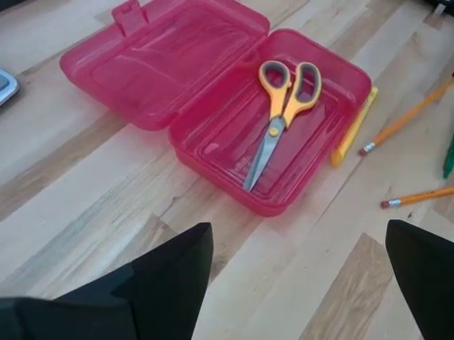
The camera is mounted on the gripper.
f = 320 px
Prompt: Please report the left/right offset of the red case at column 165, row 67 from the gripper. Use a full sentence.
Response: Seen from the wrist camera, the red case at column 165, row 67 is offset from the fingertips by 13.2 centimeters left.

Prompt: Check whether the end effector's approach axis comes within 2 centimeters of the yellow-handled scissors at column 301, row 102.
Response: no

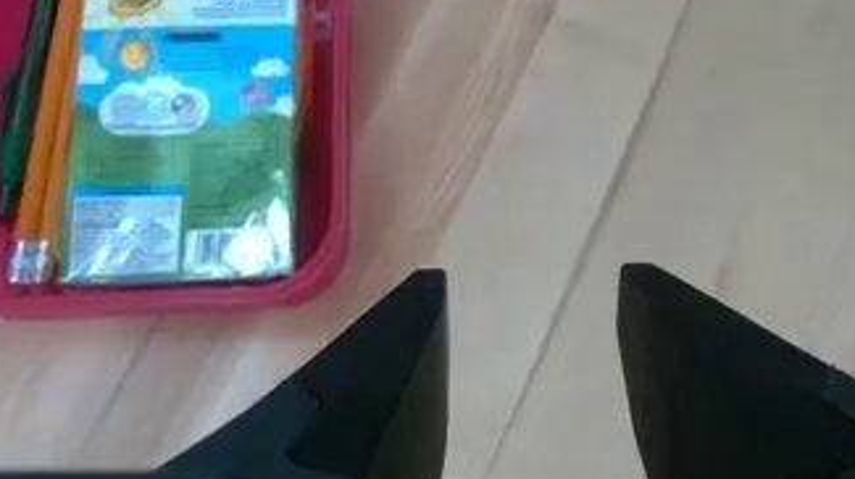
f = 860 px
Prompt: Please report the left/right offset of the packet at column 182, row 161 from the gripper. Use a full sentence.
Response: Seen from the wrist camera, the packet at column 182, row 161 is offset from the fingertips by 9.4 centimeters left.

